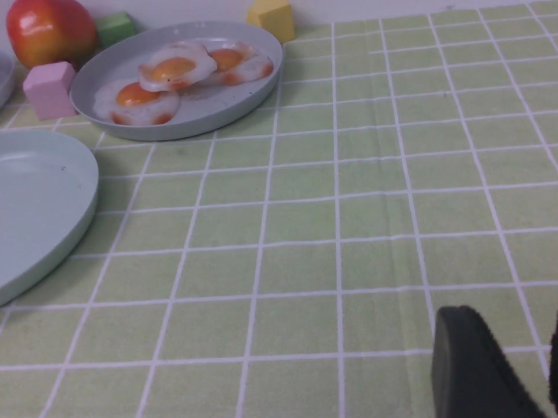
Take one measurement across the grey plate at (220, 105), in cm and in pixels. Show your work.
Actual size: about 19.0 cm
Edges: (73, 104), (283, 59)
Apparent size = sqrt((283 - 73)^2 + (104 - 59)^2) = 215 px
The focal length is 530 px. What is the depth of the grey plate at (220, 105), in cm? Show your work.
Depth = focal length * actual size / apparent size = 530 * 19.0 / 215 = 46.8 cm
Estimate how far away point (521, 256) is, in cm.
30.3
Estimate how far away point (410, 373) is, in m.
0.258
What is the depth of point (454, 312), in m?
0.106
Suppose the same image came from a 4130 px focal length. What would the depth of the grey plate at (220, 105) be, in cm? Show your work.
Depth = focal length * actual size / apparent size = 4130 * 19.0 / 215 = 365.0 cm
